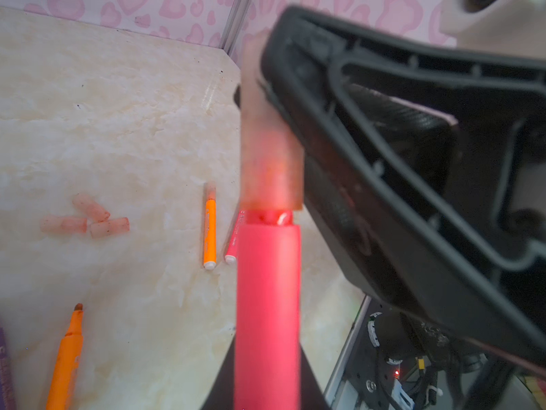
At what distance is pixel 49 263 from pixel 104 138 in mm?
175

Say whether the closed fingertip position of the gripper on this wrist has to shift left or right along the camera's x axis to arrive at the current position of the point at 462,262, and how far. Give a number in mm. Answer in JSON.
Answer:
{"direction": "right", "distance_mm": 43}

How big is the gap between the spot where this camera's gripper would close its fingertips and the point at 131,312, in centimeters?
19.7

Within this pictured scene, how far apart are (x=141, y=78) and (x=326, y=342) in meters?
0.531

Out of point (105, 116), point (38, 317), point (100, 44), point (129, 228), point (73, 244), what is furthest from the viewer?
point (100, 44)

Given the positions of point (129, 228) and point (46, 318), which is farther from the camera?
point (129, 228)

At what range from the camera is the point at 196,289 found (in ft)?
0.893

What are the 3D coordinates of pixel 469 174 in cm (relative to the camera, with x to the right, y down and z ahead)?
(5.4, -0.8, 6.5)

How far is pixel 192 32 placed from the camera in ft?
2.070

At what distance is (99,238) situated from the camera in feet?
0.800

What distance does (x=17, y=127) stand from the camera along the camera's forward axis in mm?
259

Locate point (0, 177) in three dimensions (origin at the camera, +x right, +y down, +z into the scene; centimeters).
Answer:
(-28.2, -2.6, 22.4)

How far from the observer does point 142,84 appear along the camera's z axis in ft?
1.370

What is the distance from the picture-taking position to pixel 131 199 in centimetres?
28.8

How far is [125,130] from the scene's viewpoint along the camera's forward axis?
1.120ft

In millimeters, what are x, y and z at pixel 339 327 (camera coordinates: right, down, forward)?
(101, 177, 359)

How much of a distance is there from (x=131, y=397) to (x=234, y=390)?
20.4 cm

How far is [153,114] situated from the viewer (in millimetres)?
392

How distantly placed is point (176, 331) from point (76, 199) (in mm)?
177

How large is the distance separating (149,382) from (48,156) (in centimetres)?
26.3

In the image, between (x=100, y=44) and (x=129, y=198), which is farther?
(x=100, y=44)

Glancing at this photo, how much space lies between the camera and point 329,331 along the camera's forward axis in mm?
345

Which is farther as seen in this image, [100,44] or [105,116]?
[100,44]

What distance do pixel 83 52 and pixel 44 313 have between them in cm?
40.5

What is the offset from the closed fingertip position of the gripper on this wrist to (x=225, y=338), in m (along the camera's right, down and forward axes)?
(-0.051, 0.092, 0.167)

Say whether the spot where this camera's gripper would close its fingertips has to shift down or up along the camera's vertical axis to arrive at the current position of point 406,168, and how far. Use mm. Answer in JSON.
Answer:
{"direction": "up", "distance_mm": 58}

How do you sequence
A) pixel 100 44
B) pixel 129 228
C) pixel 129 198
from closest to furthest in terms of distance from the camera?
pixel 129 228 → pixel 129 198 → pixel 100 44
